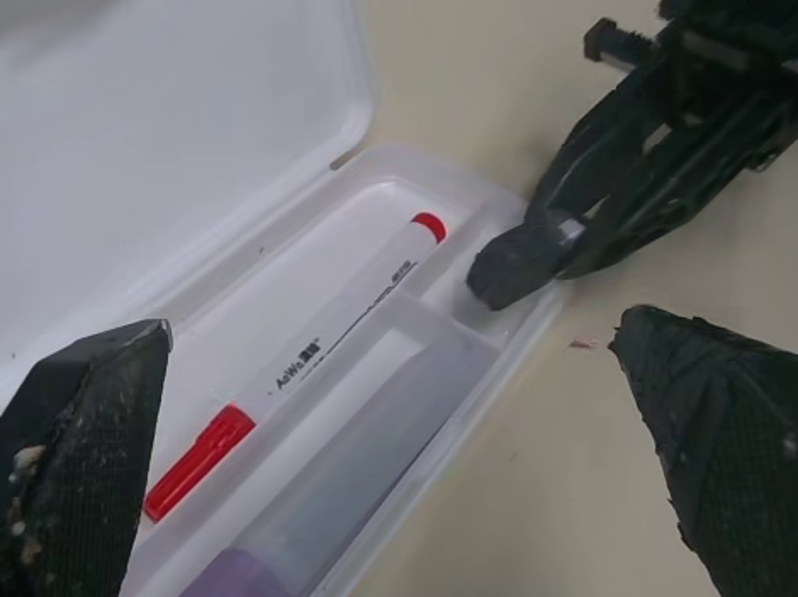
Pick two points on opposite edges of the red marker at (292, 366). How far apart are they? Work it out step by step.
Real size ≈ 1.3 cm
Endpoints: (278, 352), (307, 381)
Apparent size = sqrt((307 - 278)^2 + (381 - 352)^2) = 41 px
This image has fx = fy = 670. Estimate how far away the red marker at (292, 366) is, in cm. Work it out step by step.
Depth = focal length * real size / apparent size = 670 * 1.3 / 41 = 21.2 cm
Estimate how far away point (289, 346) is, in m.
0.205
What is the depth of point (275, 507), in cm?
17.3
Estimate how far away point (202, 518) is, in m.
0.171
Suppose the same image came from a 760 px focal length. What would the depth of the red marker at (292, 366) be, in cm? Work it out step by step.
Depth = focal length * real size / apparent size = 760 * 1.3 / 41 = 24.1 cm
